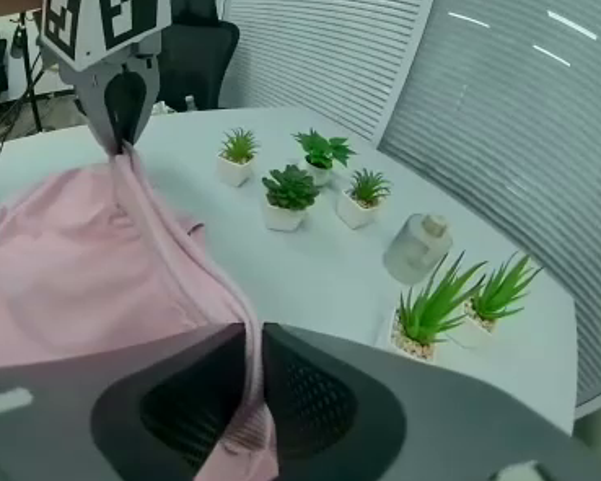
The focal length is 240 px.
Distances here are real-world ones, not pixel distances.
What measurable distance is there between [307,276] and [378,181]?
182 mm

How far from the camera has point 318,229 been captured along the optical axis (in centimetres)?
37.2

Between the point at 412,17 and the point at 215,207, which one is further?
the point at 412,17

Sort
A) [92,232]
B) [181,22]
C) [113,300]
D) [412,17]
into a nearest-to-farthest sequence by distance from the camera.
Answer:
[113,300] < [92,232] < [412,17] < [181,22]

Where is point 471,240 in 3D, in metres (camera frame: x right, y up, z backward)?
(0.354, -0.008, -0.477)

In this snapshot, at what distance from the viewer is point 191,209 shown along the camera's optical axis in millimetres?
324

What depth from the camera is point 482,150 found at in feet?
1.835

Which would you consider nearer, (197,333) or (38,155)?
(197,333)

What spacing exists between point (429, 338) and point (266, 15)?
1240 millimetres

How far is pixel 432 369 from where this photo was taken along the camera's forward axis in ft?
0.244

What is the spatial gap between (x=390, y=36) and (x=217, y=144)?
60.6 centimetres

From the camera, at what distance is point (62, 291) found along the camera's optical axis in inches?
6.56

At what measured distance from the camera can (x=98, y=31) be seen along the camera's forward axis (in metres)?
0.094

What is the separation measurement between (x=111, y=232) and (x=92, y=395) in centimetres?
25.4

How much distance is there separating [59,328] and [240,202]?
280 mm

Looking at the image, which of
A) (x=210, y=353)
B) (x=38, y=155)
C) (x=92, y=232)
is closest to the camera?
(x=210, y=353)

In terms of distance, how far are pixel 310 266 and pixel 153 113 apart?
1184 millimetres

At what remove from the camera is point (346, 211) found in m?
0.386

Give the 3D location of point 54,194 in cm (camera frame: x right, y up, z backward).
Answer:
(-33.2, 5.2, -23.1)

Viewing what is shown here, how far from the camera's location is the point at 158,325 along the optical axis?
18.8cm

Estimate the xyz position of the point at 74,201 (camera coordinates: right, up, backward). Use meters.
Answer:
(-0.294, 0.043, -0.238)

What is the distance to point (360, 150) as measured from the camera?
2.120 ft

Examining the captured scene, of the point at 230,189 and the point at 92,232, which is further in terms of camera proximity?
the point at 230,189
